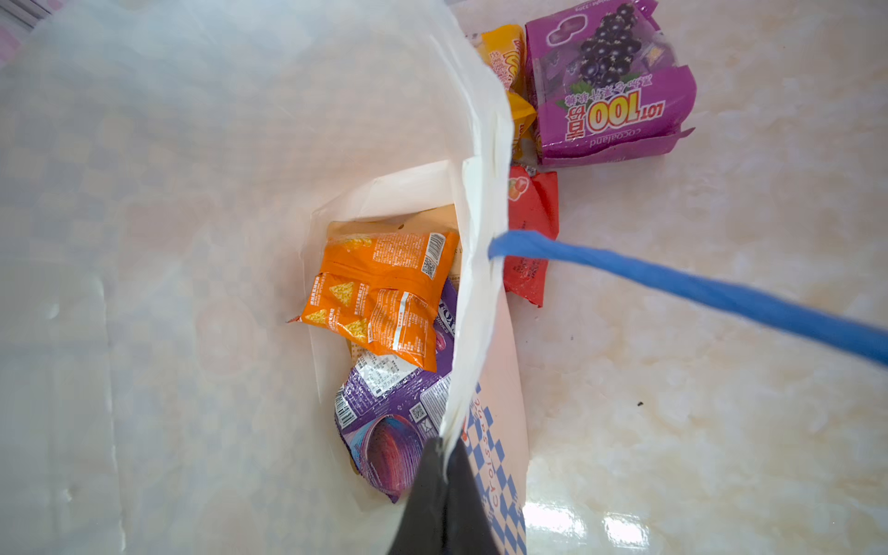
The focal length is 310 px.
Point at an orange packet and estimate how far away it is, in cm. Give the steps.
Location: (377, 287)
Opposite edges: (315, 279), (438, 300)
Size in pixels = sqrt((438 - 315)^2 + (300 - 279)^2) = 125 px
Real size: about 10.6 cm
Distance from the camera = focal length * real size / size in pixels = 310 * 10.6 / 125 = 26.3 cm
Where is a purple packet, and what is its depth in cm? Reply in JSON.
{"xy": [612, 87], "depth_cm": 28.6}
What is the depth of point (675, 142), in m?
0.297
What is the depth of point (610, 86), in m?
0.287
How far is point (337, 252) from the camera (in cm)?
27.5
